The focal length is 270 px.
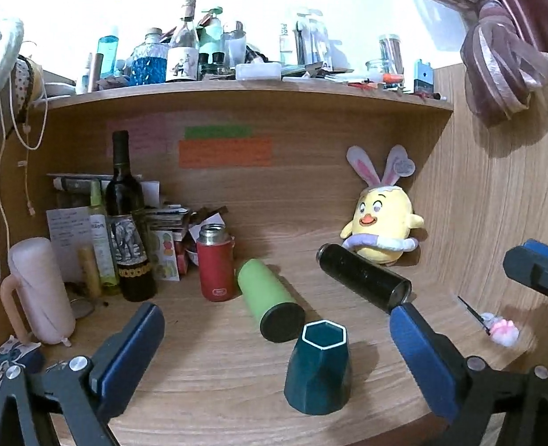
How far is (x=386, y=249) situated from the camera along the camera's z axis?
519 millimetres

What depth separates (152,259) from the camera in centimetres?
50.6

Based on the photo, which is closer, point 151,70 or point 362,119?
point 151,70

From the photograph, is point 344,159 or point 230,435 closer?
point 230,435

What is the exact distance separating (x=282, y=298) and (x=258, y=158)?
35.4cm

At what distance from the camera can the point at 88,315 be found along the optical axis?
0.373 m

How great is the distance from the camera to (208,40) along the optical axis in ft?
1.448

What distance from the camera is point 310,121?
1.968ft

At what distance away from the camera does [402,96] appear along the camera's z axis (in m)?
0.396

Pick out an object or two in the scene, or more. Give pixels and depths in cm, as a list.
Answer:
- dark green hexagonal cup [318,370]: 22.4 cm
- green flask [271,305]: 34.6 cm
- plush chick [382,225]: 54.1 cm
- red flask [214,269]: 43.8 cm
- wine bottle [128,234]: 40.1 cm
- black flask [362,281]: 44.2 cm

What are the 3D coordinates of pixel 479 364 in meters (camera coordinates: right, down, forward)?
(0.064, 0.044, 0.058)

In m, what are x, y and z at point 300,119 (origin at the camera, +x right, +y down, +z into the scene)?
(0.061, -0.237, 0.595)

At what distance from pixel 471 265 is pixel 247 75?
0.498 meters

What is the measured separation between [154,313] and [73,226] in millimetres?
451

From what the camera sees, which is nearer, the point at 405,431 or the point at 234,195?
the point at 405,431

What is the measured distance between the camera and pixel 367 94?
15.24 inches

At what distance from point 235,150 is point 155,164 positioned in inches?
7.27

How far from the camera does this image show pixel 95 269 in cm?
42.7
